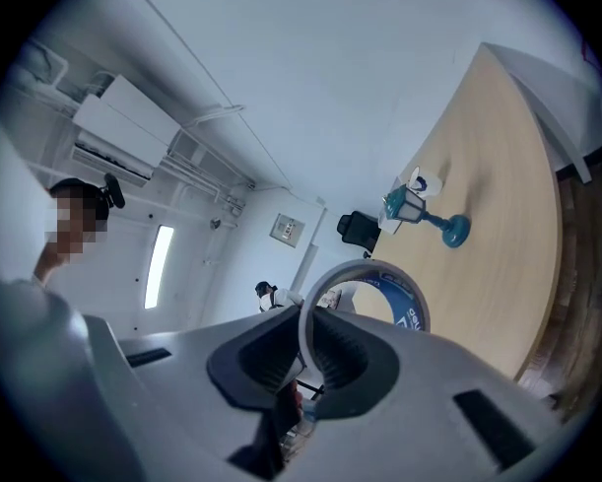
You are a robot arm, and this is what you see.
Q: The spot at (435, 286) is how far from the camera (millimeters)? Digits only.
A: 254
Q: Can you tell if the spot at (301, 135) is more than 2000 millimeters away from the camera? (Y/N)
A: N
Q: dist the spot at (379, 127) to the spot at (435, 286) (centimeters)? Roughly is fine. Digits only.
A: 85
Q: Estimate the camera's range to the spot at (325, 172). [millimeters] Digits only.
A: 1503
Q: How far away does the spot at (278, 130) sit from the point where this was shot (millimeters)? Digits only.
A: 1070
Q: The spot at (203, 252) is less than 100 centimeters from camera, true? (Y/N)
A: N
